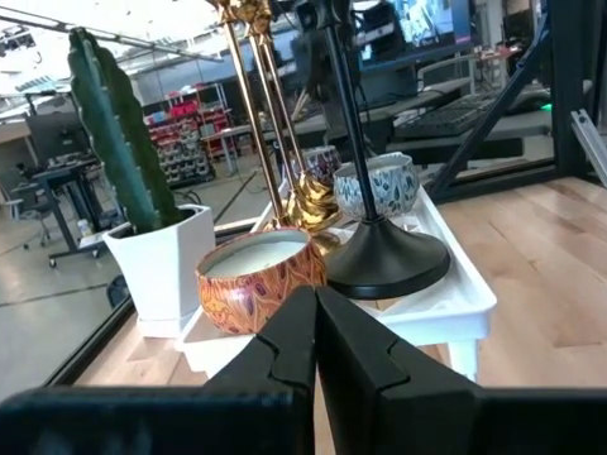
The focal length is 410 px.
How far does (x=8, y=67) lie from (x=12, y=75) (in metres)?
0.081

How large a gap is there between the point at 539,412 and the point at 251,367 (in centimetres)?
4.0

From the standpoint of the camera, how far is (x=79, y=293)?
2.887 meters

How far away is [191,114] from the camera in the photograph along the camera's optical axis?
4669 millimetres

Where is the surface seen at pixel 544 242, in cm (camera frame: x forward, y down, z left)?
(49.4, 1.7, -28.1)

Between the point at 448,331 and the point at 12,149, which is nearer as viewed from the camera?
the point at 448,331

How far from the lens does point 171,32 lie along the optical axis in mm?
4477

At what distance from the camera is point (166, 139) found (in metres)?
4.658

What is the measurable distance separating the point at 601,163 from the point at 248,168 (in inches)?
176.47

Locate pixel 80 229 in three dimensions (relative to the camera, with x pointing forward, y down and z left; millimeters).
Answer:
(3776, 18, 2135)

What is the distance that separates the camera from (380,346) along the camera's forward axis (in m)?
0.072

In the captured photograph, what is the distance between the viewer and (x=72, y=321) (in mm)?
2473

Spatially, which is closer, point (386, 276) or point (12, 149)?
point (386, 276)

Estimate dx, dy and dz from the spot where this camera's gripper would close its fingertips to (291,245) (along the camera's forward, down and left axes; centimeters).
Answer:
(9.9, -1.1, 1.0)

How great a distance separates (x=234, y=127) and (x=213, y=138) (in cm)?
28.8

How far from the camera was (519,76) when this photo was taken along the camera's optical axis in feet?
2.186

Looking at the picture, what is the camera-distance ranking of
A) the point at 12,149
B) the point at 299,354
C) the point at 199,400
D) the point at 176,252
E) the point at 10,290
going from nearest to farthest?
the point at 199,400
the point at 299,354
the point at 176,252
the point at 10,290
the point at 12,149

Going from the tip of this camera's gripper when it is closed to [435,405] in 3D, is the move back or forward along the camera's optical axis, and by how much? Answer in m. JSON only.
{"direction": "back", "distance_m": 0.067}

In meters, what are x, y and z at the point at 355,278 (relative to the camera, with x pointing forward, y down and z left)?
(0.207, 0.026, -0.026)

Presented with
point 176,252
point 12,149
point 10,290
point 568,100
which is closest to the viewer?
point 176,252

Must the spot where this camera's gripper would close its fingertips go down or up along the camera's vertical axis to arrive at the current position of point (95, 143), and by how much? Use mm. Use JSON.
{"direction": "up", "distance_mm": 116}

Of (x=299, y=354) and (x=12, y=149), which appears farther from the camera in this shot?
(x=12, y=149)

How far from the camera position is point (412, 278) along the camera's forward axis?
0.195 meters

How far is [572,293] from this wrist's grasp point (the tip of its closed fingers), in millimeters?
376

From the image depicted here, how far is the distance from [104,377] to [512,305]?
43.8 cm

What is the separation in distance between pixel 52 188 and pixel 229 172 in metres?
1.973

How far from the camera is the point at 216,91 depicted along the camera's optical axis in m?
4.670
